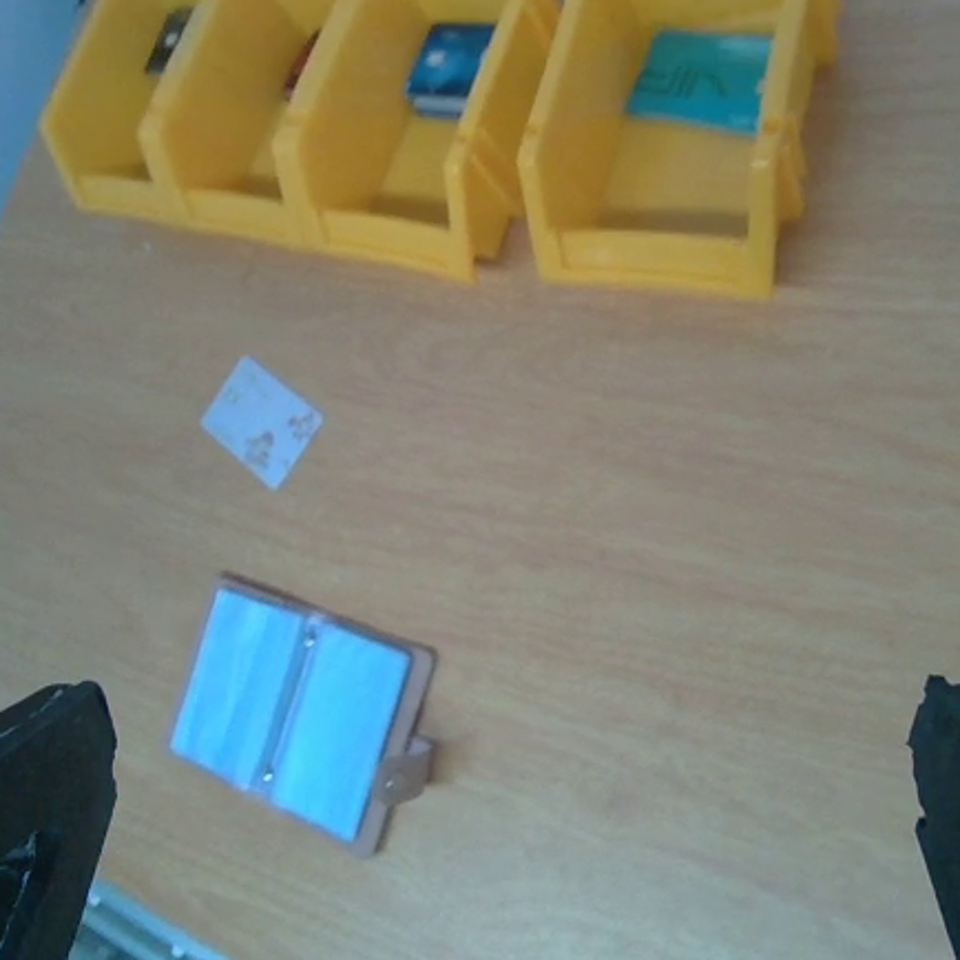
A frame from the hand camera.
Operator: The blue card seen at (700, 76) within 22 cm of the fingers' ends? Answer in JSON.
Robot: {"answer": false}
